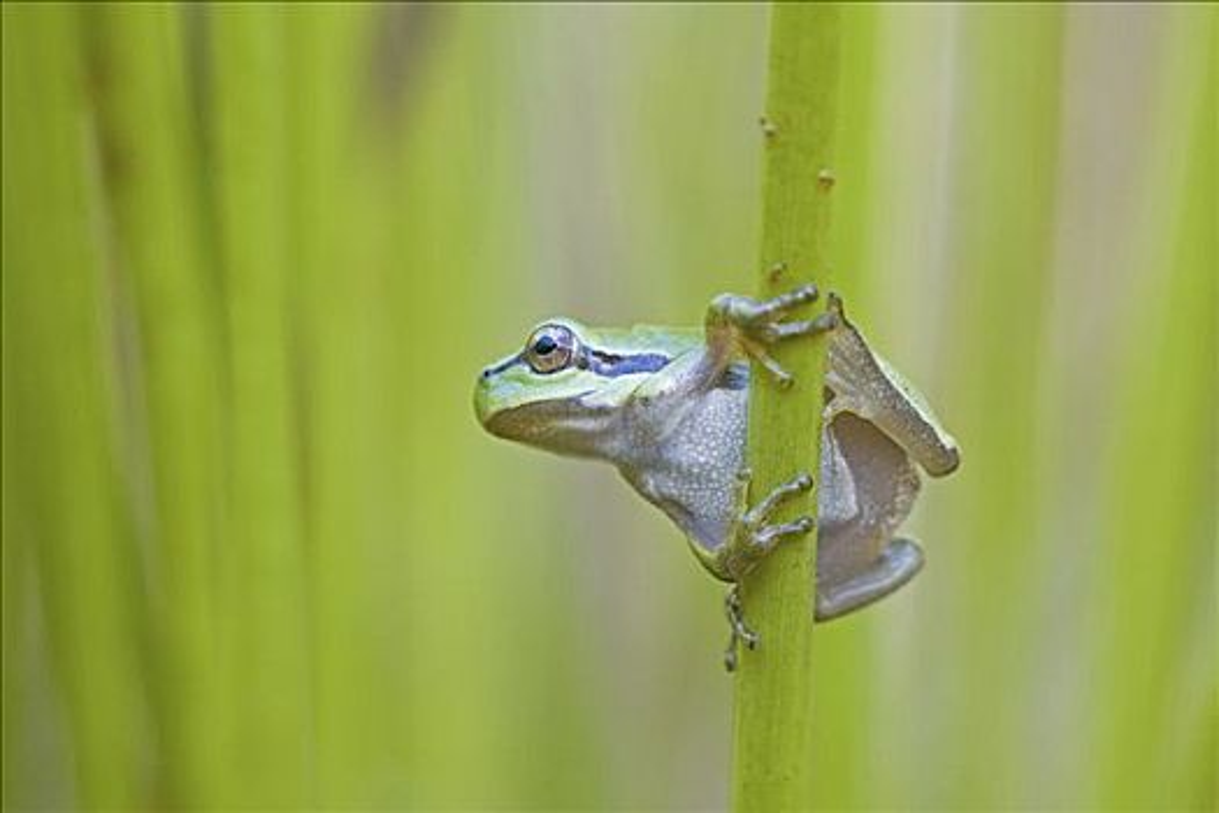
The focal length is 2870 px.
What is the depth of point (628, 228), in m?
0.292
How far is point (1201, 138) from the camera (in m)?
0.256
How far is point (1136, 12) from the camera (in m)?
0.293
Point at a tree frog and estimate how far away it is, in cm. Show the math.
Location: (707, 426)
Endpoints: (502, 361), (911, 500)
Size in the image = sqrt((911 - 502)^2 + (500 - 361)^2) = 432 px
Physical size: about 3.9 cm
Distance = focal length * physical size / size in the image = 2870 * 3.9 / 432 = 25.9 cm
